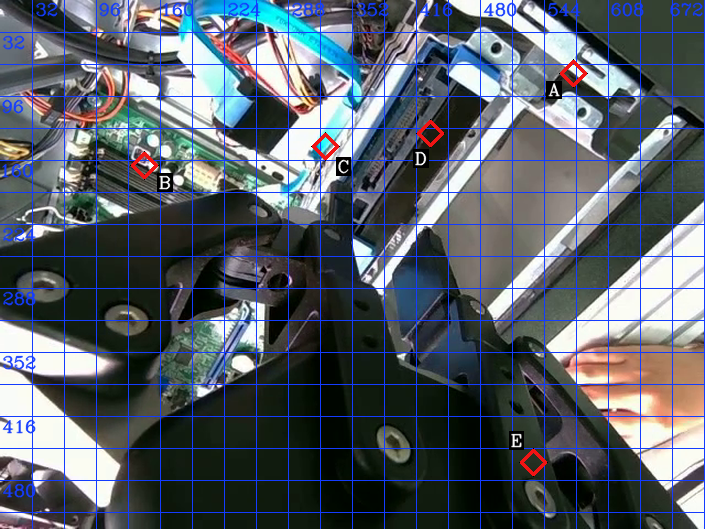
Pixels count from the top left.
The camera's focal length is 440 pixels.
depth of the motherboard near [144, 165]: 29.1 cm.
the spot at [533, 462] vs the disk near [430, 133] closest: The spot at [533, 462].
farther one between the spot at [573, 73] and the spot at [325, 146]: The spot at [325, 146].
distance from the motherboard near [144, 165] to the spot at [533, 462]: 29.2 cm.
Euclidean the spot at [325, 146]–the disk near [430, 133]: 9.0 cm.
